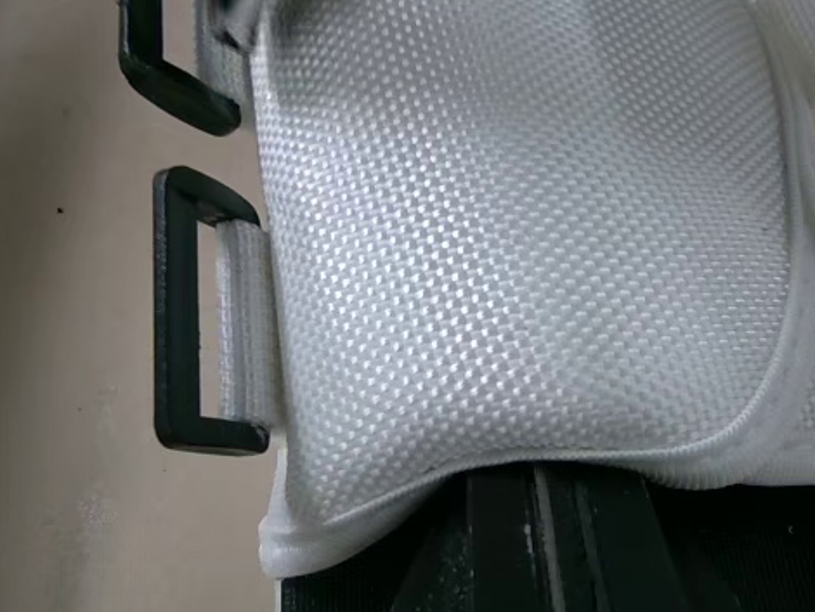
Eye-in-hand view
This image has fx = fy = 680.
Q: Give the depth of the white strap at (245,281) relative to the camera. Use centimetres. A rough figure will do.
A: The white strap at (245,281) sits about 8 cm away.
